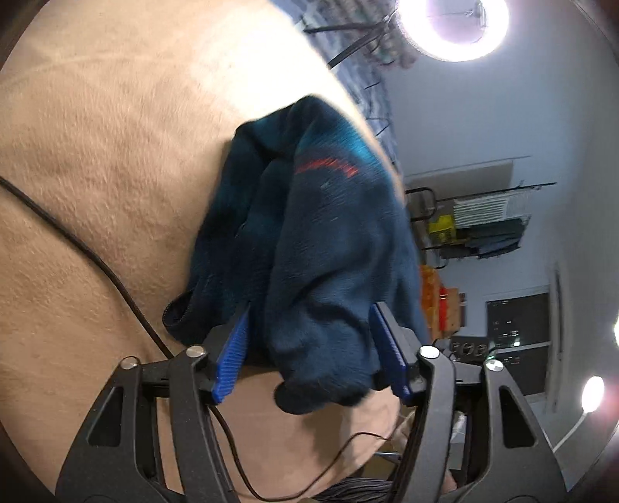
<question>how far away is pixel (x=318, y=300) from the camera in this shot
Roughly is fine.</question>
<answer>About 11 centimeters.</answer>
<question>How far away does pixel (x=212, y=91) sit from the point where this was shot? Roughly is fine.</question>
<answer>Its depth is about 17 centimeters.</answer>
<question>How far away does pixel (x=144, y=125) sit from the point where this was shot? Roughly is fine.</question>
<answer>It's about 12 centimeters away.</answer>
